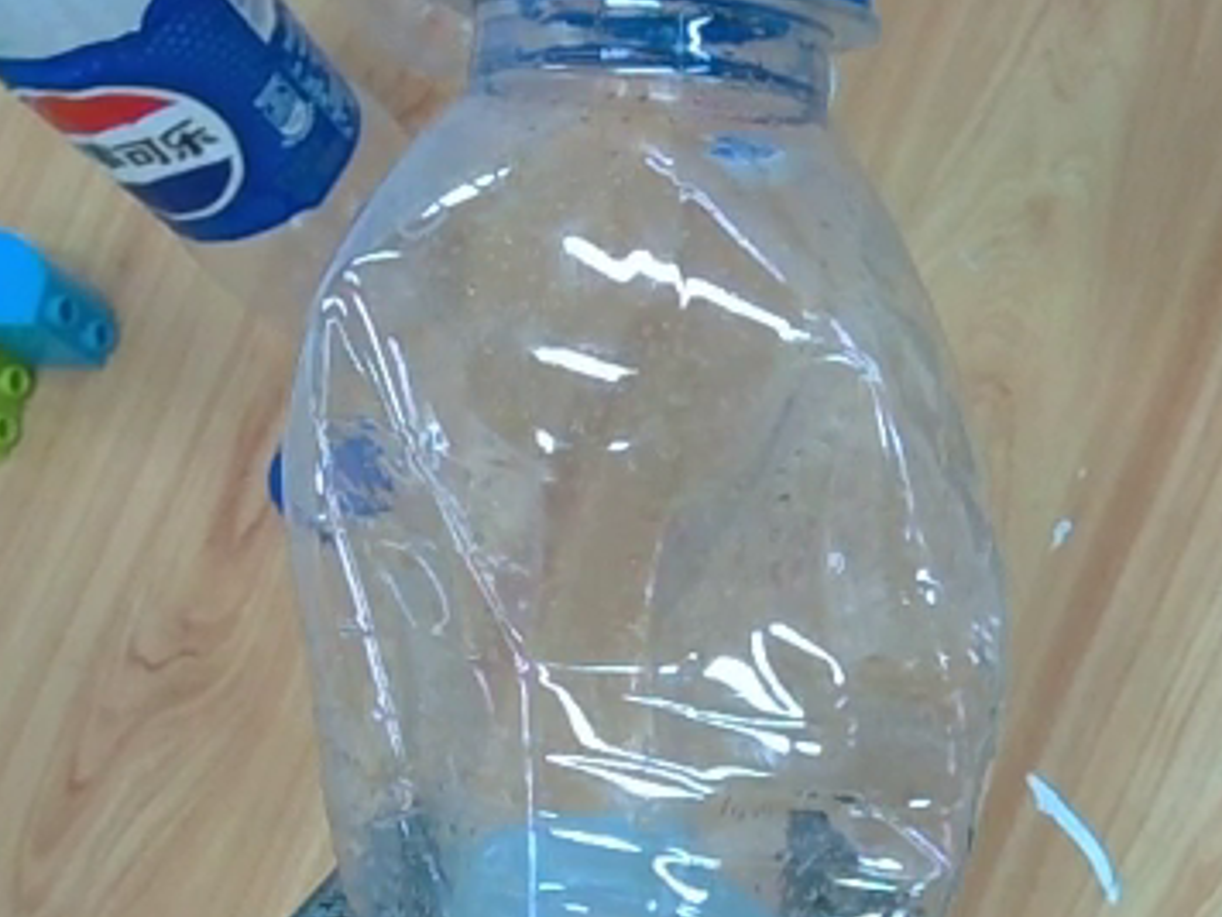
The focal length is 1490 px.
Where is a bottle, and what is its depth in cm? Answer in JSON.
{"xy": [643, 547], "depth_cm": 9.3}
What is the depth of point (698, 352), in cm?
9.4
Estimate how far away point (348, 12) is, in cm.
46.7
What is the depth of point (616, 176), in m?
0.095
